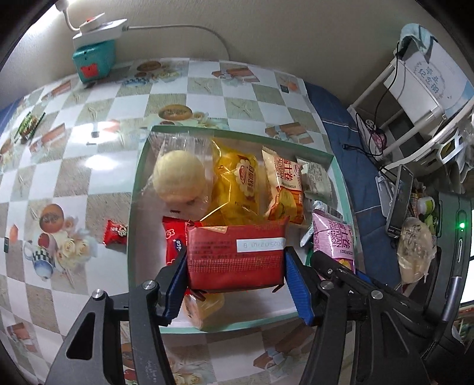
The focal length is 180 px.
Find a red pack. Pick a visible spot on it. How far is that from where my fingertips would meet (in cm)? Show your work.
Where the fingertips would meet: at (235, 250), depth: about 13.1 cm
Red pack: at (227, 258), depth: about 10.2 cm
Ahead = object depth - fingertip depth = 10.2 - 13.1 = -2.9 cm
Right of the fingertips: about -0.4 cm
Down from the fingertips: about -0.3 cm
Distance = sqrt(ahead^2 + right^2 + down^2) = sqrt((-2.9)^2 + (-0.4)^2 + (-0.3)^2) = 2.9 cm
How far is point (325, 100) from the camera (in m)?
0.406
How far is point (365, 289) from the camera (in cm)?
8.0
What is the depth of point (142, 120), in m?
0.227
